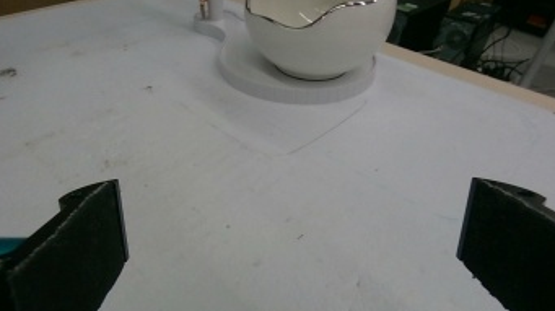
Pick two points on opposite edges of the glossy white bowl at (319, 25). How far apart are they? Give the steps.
Physical size ≈ 11.8 cm
Edge pixels: (249, 31), (388, 31)
Size in pixels = 388 − 249 = 139 px
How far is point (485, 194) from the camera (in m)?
0.085
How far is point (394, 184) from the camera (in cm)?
24.9
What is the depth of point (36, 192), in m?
0.238
